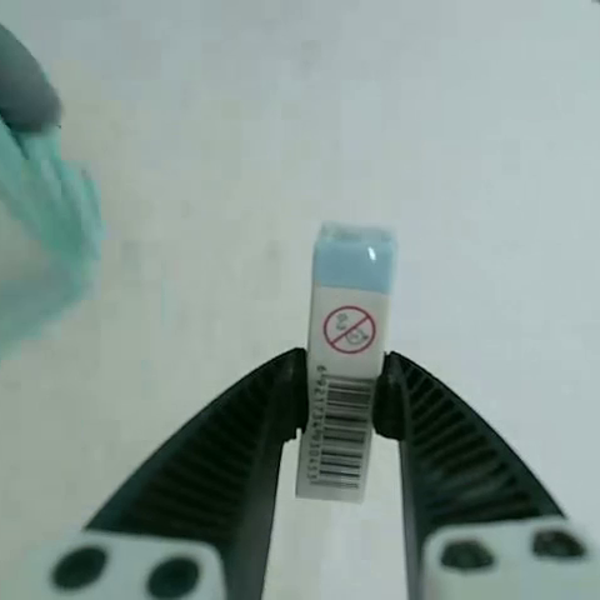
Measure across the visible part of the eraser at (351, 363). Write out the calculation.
Actual size ≈ 1.8 cm
Edge pixels: (306, 360), (382, 366)
Size in the image = √((382 - 306)² + (366 - 360)²) = 76 px
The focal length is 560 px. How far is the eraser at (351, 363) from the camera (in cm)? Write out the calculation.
Distance from the camera = focal length × actual size / size in the image = 560 × 1.8 / 76 = 13.3 cm
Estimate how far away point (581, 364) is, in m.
0.365
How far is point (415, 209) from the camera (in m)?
0.344
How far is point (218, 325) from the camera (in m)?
0.296
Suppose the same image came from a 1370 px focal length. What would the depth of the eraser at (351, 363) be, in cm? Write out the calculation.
Distance from the camera = focal length × actual size / size in the image = 1370 × 1.8 / 76 = 32.4 cm
